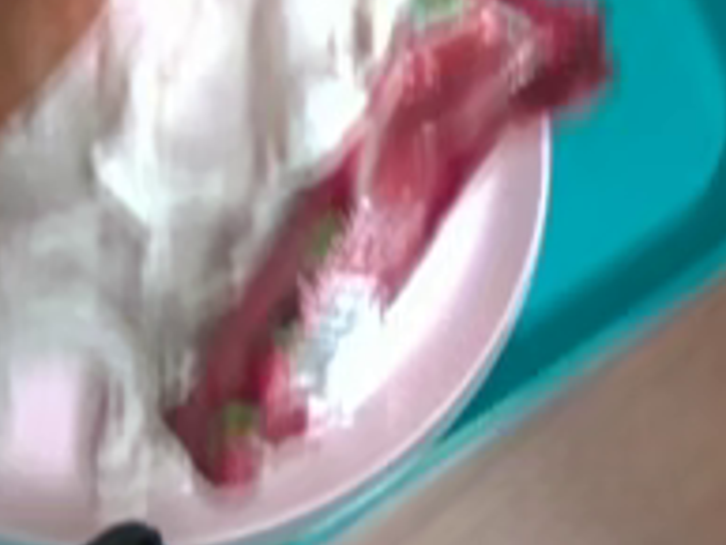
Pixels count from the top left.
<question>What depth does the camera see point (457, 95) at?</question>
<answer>27.5 centimetres.</answer>
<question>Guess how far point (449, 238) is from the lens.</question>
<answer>32.5 centimetres.</answer>
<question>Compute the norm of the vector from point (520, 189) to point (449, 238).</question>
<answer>2.5 centimetres.</answer>
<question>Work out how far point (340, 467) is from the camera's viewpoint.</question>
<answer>32.6 centimetres.</answer>
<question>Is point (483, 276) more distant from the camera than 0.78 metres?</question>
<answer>Nope.</answer>
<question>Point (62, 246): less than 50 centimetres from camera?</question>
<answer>Yep.</answer>
